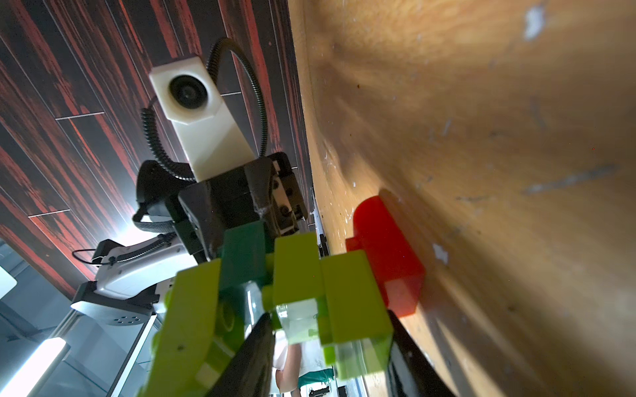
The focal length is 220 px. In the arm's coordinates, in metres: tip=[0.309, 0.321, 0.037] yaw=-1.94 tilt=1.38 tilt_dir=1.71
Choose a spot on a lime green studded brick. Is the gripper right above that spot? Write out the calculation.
Lime green studded brick: at (361, 335)
Going straight down, the gripper lands at: (407, 301)
Gap right in the image ≈ 0.009 m (measured in the arm's xy plane; from this camera angle, the point appears left of the landing spot)
Gap up in the image ≈ 0.029 m (measured in the arm's xy plane; from this camera angle, the point appears below the landing spot)
Image right, in the arm's axes = (cos(yaw), sin(yaw)) = (cos(-1.94), sin(-1.94)) = (-0.361, -0.933)
Image up, in the arm's axes = (-sin(yaw), cos(yaw)) = (0.933, -0.361)
Move = gap right × image right + gap up × image up = 0.009 × (-0.361, -0.933) + 0.029 × (0.933, -0.361) = (0.024, -0.019) m
Target = tip + move = (0.309, 0.321) + (0.024, -0.019) = (0.333, 0.302) m
Distance to move = √(0.024² + (-0.019)²) = 0.031 m
Lined up (within 0.02 m)? 0.031 ≥ 0.02, so no
